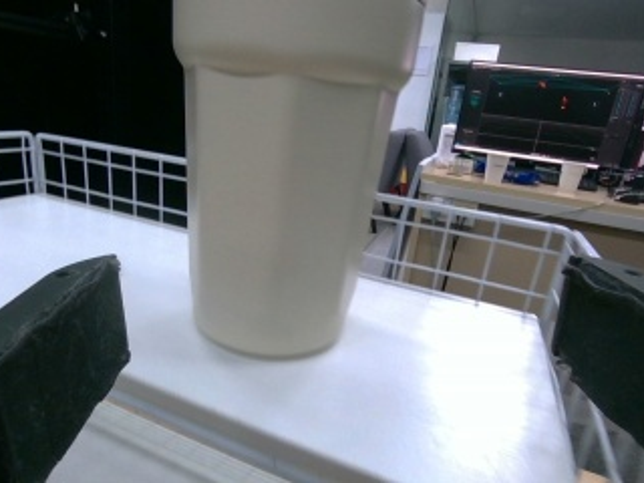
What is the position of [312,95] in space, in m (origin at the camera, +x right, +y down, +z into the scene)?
(-0.003, -0.046, 0.138)

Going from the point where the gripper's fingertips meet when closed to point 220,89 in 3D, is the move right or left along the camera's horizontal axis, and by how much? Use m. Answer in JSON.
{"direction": "left", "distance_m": 0.037}

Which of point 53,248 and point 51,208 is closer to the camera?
point 53,248

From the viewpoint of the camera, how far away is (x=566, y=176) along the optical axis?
1.55 metres

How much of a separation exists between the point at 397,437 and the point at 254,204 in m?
0.09

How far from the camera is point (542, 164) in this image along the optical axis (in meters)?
1.76

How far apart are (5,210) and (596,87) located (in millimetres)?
1917

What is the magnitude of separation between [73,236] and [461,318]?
245mm

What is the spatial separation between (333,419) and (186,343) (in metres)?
0.07

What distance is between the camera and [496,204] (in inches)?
56.47

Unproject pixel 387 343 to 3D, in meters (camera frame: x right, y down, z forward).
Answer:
(0.029, 0.046, 0.201)

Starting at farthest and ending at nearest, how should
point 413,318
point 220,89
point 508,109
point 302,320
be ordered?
point 508,109
point 413,318
point 302,320
point 220,89

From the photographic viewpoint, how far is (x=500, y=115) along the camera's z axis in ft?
5.83

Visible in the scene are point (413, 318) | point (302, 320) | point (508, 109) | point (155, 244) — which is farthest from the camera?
point (508, 109)

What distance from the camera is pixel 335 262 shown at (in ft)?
0.56

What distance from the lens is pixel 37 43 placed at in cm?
110.3

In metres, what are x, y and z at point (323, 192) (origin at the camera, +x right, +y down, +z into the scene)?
(0.000, -0.017, 0.153)

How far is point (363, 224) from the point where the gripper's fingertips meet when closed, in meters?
0.07

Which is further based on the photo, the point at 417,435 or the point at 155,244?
the point at 155,244

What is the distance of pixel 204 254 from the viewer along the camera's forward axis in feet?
0.56

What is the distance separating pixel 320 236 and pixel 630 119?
1918mm

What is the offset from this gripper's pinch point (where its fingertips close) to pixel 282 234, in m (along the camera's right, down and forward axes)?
(-0.018, -0.009, 0.043)

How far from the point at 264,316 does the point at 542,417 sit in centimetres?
10.9

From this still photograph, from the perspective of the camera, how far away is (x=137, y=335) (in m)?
0.18

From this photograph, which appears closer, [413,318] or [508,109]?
[413,318]

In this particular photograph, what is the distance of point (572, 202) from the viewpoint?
4.514ft

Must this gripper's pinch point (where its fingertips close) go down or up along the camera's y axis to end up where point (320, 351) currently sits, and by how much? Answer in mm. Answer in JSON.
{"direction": "down", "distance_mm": 41}
